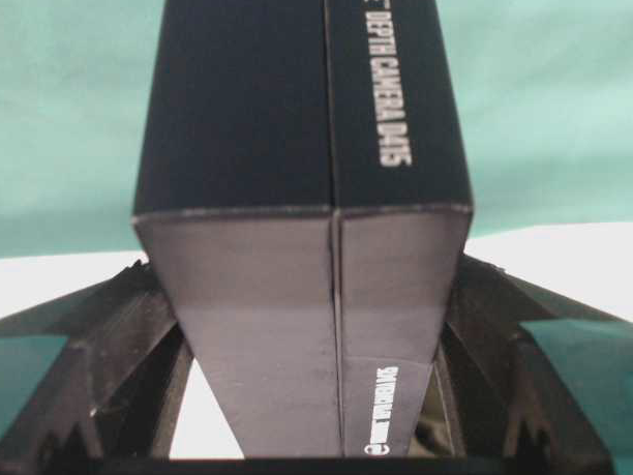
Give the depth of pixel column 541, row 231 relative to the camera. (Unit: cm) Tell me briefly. Looking through the camera, pixel column 541, row 231 is about 55.4 centimetres away.
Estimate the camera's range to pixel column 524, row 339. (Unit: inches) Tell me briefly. From where the picture was taken, pixel column 524, row 339 is about 3.8 inches away.
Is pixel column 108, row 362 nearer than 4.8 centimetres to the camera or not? No.
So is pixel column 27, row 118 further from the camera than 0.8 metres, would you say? No.
